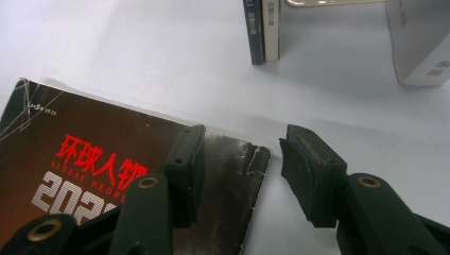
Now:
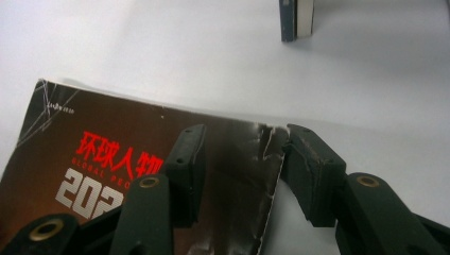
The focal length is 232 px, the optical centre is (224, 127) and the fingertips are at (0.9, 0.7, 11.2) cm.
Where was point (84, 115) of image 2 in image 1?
[67, 118]
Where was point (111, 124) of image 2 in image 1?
[93, 130]
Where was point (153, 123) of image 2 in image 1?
[137, 131]
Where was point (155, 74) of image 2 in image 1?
[136, 83]
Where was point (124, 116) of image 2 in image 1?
[106, 122]
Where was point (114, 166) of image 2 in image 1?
[95, 171]
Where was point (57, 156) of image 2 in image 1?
[36, 158]
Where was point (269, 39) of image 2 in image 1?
[240, 61]
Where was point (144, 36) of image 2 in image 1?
[125, 46]
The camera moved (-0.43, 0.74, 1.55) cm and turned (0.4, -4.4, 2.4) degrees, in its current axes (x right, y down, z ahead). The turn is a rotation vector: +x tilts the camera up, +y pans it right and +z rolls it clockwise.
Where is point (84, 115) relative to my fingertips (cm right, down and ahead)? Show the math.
Same point in image 1: (67, 118)
Lens distortion: small
Without the rotation = (67, 118) rotated by (-0.4, 4.4, -2.4) degrees = (92, 126)
Parallax in y = 126 - 115 = 11 px
Pixels from centre = 126 - 127 = -1 px
Depth = (focal length * move down - pixels from centre * move ahead) / parallax = (232 * 0.74 - (-1) * 1.55) / 11 = (171.68 - (-1.55)) / 11 = 173.23 / 11 = 15.7 cm
Right of the camera: about -9.6 cm
Down from the camera: about -0.9 cm
From the fingertips = (right, down, depth) - fingertips = (-9.6, -0.9, 15.7) - (0.9, 0.7, 11.2) = (-10.5, -1.6, 4.5) cm
Would closing now pinch that exact spot? no
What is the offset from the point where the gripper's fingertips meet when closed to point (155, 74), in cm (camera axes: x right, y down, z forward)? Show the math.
Same point in image 1: (136, 83)
Lens distortion: small
Without the rotation = (136, 83) rotated by (-0.4, 4.4, -2.4) degrees = (154, 89)
Parallax in y = 89 - 74 = 15 px
Pixels from centre = 89 - 127 = -38 px
Depth = (focal length * move down - pixels from centre * move ahead) / parallax = (232 * 0.74 - (-38) * 1.55) / 15 = (171.68 - (-58.9)) / 15 = 230.58 / 15 = 15.4 cm
Right of the camera = (x - centre x) * depth / focal length = (155 - 224) * 15.4 / 232 = -4.6 cm
Down from the camera = (y - centre y) * depth / focal length = (74 - 127) * 15.4 / 232 = -3.5 cm
From the fingertips = (right, down, depth) - fingertips = (-4.6, -3.5, 15.4) - (0.9, 0.7, 11.2) = (-5.5, -4.2, 4.2) cm
Would closing now pinch that exact spot? no
